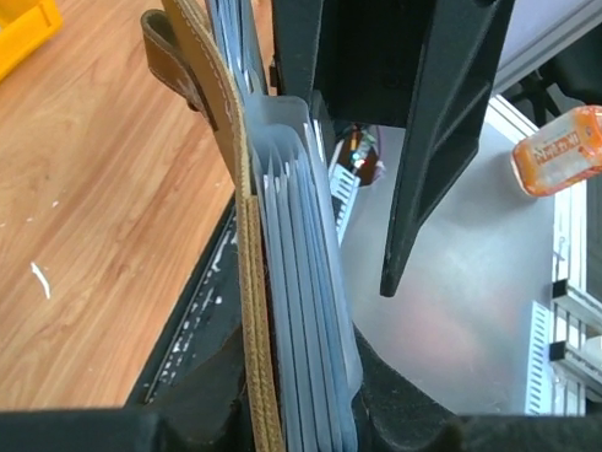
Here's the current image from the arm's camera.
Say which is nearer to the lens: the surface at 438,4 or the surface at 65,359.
surface at 438,4
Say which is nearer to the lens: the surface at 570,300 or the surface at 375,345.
surface at 375,345
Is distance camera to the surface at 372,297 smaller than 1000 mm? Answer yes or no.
Yes.
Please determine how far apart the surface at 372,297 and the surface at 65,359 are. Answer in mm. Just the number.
339
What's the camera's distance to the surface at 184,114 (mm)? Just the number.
585
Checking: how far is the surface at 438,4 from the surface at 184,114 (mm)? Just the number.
482
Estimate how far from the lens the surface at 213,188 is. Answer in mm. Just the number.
568
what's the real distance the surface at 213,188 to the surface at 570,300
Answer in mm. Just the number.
584
